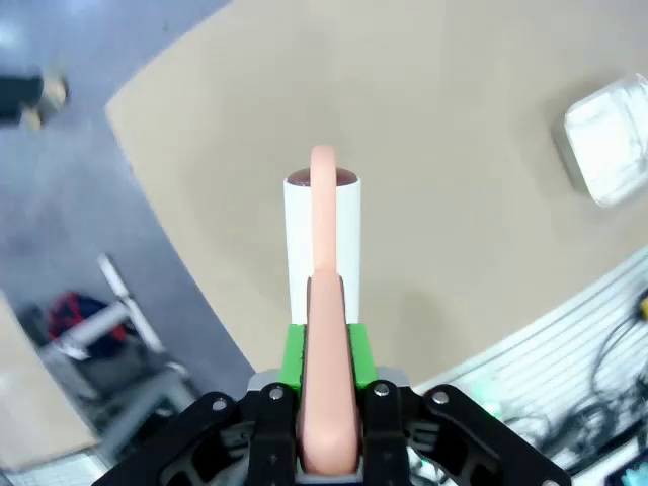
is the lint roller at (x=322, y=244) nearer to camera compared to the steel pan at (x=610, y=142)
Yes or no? yes
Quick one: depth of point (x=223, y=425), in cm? 10.2 centimeters
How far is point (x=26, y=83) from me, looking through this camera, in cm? 109.4 centimeters
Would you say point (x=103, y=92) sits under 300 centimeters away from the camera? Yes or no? yes
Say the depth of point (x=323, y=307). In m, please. 0.155 meters
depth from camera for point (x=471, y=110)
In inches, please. 16.3 inches
